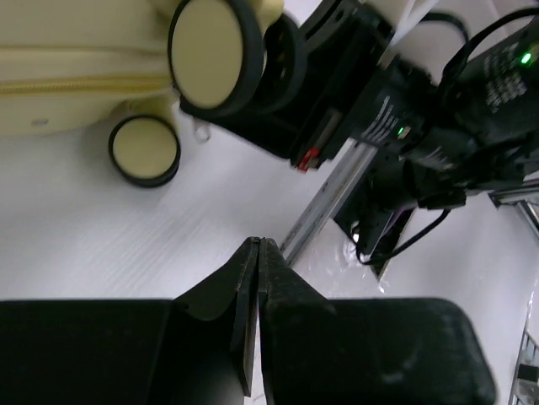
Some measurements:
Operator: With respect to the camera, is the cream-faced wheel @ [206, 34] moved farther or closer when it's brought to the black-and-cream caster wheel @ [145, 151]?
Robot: farther
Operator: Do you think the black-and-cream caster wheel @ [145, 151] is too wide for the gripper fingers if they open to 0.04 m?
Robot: yes
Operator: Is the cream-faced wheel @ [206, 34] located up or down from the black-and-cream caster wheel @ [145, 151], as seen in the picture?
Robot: up
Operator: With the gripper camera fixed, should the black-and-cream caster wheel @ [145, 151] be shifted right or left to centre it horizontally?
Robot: right
